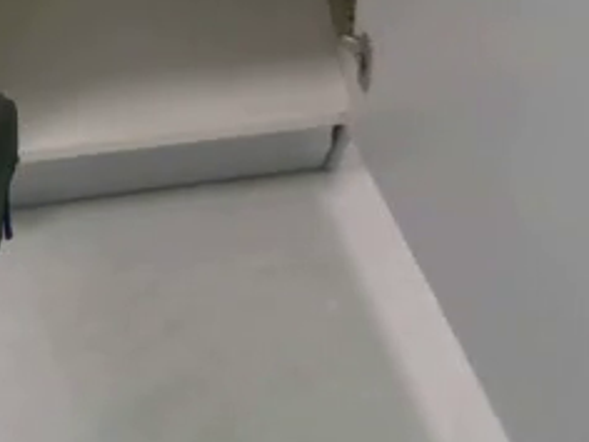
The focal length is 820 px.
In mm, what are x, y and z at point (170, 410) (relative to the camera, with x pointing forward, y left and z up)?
(715, 107, -161)

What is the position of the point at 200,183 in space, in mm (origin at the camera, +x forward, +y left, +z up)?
(828, 96, 40)

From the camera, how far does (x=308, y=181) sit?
82.9cm

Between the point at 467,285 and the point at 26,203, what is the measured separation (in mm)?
456

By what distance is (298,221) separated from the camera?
2.652 ft

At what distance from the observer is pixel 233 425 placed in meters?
0.71

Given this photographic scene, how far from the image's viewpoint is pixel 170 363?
737mm

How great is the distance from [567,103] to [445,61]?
0.14 m

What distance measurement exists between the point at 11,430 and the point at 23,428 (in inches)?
0.43

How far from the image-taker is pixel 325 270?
782 mm

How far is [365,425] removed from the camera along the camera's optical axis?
705mm

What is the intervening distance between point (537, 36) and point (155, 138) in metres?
0.42

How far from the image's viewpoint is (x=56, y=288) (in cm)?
77.7

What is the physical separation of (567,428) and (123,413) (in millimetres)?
381

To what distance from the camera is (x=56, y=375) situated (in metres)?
0.74

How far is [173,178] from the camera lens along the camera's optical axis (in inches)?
32.45

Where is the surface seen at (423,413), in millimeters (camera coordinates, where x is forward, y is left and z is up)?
(709, -107, -160)

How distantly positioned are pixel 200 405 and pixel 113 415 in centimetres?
7.5
